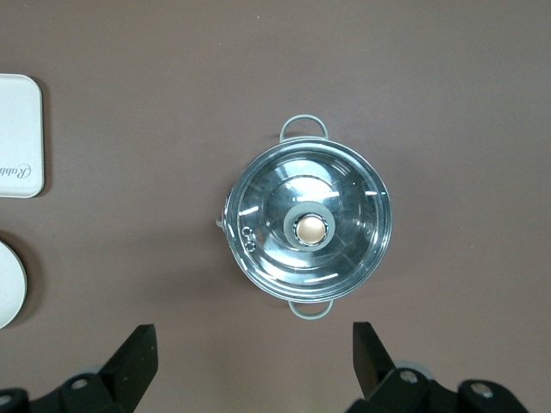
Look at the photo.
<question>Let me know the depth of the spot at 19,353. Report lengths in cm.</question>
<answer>About 66 centimeters</answer>
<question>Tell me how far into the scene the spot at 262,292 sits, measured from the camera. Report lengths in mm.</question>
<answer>About 634 millimeters</answer>
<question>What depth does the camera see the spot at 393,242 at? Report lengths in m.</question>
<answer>About 0.62 meters</answer>
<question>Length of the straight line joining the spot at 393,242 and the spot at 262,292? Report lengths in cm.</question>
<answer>About 26 centimeters</answer>
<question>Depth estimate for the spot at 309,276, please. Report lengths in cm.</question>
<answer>About 54 centimeters</answer>
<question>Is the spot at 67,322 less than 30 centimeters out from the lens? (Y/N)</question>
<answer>N</answer>
